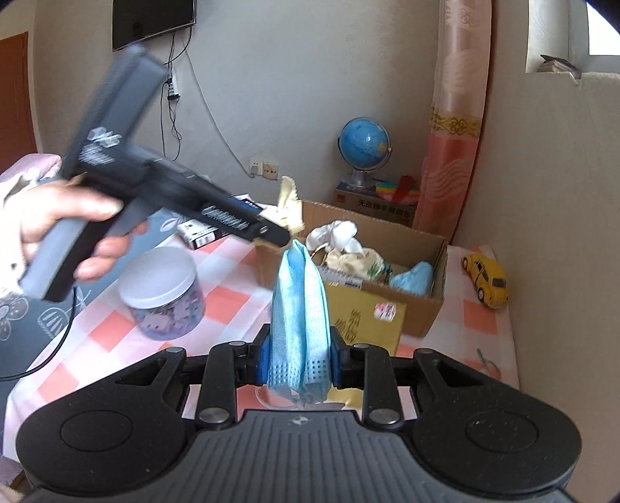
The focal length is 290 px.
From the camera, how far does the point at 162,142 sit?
5.088 feet

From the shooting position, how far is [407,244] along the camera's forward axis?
0.398 metres

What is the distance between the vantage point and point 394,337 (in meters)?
0.250

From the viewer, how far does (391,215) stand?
107.3 cm

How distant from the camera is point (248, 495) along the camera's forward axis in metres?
0.035

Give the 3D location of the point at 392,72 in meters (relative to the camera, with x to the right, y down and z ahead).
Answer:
(0.375, -0.800, 0.956)

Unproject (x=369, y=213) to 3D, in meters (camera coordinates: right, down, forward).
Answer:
(0.267, -0.206, 1.110)

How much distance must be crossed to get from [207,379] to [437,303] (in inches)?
10.60

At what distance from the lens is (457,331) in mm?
327

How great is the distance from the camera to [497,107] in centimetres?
51.9

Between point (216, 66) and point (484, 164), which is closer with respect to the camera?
point (484, 164)

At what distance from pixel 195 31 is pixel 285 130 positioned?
78.6cm

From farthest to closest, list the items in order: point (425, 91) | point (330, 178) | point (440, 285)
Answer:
1. point (330, 178)
2. point (425, 91)
3. point (440, 285)

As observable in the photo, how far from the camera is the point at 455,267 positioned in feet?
1.419

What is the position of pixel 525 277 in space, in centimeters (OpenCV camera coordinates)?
(32.4, 1.7, 32.4)

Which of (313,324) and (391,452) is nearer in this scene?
(391,452)

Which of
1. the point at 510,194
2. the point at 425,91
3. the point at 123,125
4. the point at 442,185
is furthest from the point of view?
the point at 425,91

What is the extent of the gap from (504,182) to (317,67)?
3.189 feet

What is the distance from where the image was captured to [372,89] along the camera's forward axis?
103.2 cm

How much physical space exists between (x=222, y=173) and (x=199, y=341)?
1.421 meters

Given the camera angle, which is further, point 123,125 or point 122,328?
point 122,328

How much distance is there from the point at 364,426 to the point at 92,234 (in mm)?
191

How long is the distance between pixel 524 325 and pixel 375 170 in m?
1.055
